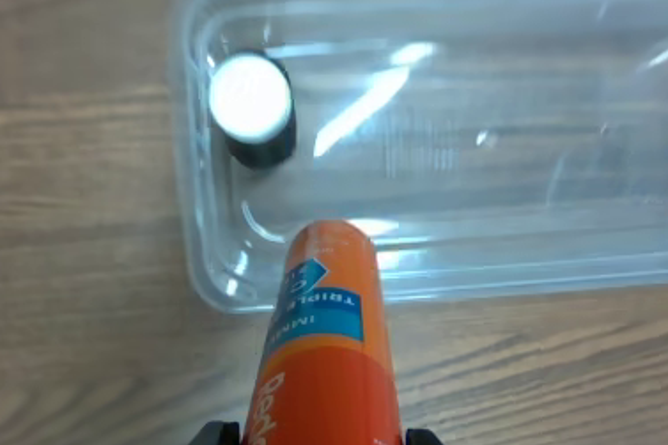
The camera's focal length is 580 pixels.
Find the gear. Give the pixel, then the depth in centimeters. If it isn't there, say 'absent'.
absent
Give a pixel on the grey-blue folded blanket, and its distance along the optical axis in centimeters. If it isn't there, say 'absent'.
absent
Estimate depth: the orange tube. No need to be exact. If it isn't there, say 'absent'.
11cm or so.
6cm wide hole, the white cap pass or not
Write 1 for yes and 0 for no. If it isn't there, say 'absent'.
1
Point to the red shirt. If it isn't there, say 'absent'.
absent
